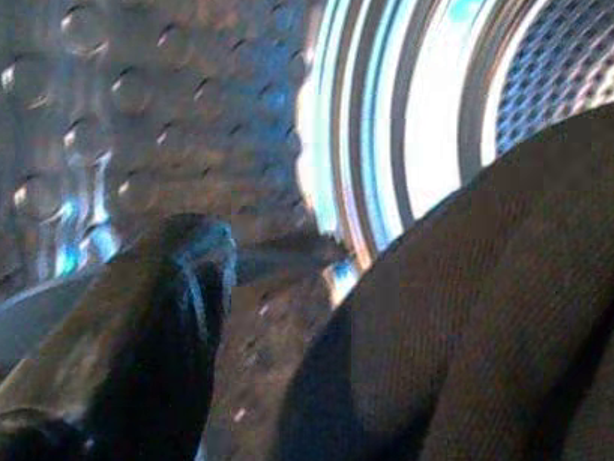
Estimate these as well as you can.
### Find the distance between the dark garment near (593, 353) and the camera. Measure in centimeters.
7 centimetres.

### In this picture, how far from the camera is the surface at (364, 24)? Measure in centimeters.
49 centimetres.

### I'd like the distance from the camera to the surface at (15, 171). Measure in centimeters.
29 centimetres.

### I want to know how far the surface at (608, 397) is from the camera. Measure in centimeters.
7 centimetres.

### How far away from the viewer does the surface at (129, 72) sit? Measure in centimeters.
35 centimetres.

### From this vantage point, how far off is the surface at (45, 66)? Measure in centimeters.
30 centimetres.

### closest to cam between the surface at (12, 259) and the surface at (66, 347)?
The surface at (66, 347).

